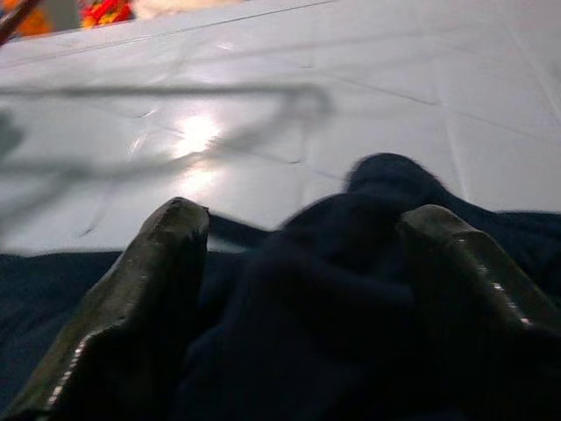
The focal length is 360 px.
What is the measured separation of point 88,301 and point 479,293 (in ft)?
0.23

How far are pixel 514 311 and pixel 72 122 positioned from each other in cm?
26.8

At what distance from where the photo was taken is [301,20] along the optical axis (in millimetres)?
366

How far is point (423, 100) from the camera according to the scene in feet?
1.03

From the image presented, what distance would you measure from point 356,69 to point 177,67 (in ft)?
0.52

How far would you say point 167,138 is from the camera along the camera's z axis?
0.25 m

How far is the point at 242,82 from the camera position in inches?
11.54

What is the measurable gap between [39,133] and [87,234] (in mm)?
89

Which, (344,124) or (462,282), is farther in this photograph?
(344,124)

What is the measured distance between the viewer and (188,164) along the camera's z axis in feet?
0.77

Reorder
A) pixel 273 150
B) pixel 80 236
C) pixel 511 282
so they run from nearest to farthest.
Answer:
pixel 511 282 → pixel 80 236 → pixel 273 150

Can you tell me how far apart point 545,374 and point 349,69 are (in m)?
0.31

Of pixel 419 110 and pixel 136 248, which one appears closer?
pixel 136 248

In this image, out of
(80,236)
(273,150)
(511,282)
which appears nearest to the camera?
(511,282)

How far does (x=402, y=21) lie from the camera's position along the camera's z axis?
0.40 meters

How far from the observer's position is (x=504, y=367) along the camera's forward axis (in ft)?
0.20

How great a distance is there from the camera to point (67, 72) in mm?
271

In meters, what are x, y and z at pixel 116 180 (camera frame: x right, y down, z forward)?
(-0.101, -0.016, 0.220)

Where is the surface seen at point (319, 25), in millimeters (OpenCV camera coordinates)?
(41, -185, 365)

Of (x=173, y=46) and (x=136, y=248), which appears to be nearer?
(x=136, y=248)

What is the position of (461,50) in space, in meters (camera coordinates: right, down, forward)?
(0.193, -0.165, 0.377)

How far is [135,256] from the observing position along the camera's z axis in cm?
6.9

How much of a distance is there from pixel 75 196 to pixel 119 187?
0.080 ft
